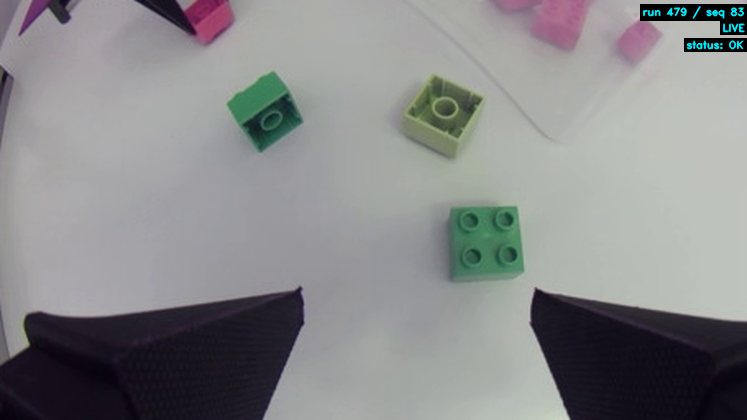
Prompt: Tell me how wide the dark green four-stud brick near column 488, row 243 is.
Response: About 1.3 in.

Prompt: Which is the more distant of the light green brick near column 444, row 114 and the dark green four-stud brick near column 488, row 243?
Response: The light green brick.

